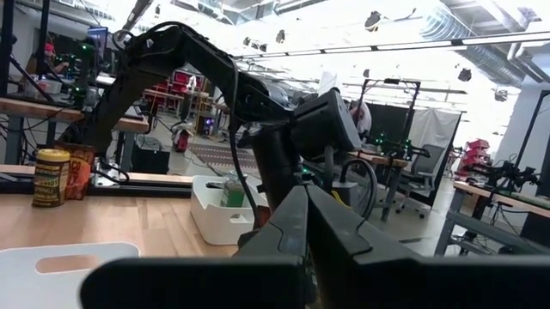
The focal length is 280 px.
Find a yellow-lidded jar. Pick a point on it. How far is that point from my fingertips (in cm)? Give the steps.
Where the fingertips would meet: at (301, 200), depth ≈ 10.9 cm
Yellow-lidded jar: at (52, 158), depth ≈ 51.7 cm
Forward = object depth - fingertip depth = 51.7 - 10.9 = 40.8 cm
Right of the fingertips ≈ -42.5 cm
Down from the fingertips ≈ -0.8 cm
Distance = √(forward² + right² + down²) = √(40.8² + (-42.5)² + (-0.8)²) = 58.9 cm
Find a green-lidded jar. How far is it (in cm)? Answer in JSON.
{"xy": [234, 190], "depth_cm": 62.8}
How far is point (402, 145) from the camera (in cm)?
357.8
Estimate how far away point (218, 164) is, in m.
4.419
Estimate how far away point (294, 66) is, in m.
5.784
